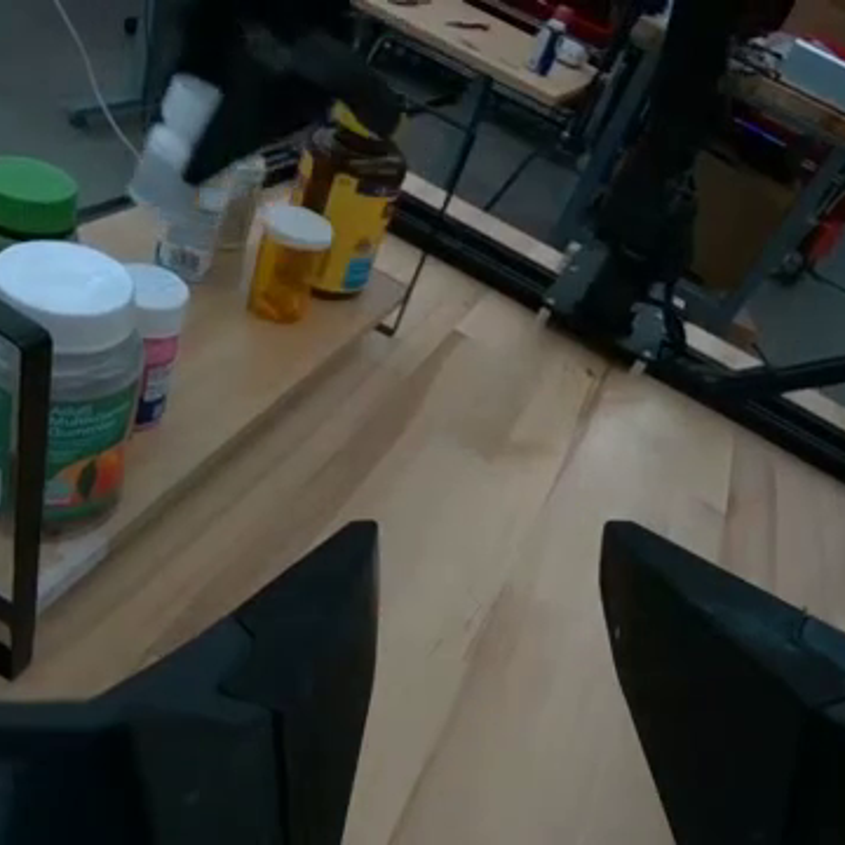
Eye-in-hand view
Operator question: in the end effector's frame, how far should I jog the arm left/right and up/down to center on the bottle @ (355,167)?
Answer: left by 0.061 metres / up by 0.047 metres
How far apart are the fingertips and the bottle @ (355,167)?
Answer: 0.441 metres
